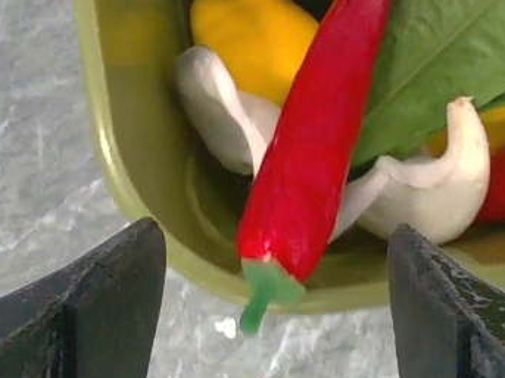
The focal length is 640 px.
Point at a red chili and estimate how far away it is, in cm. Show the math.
Location: (304, 171)
Opposite edges: (286, 96), (361, 118)
Apparent size = √((361 - 286)² + (118 - 96)²) = 78 px
True size ≈ 2.7 cm
Depth = focal length × true size / apparent size = 640 × 2.7 / 78 = 22.2 cm
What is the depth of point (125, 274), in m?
0.113
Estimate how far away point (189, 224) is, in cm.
23.6
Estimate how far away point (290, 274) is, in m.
0.195
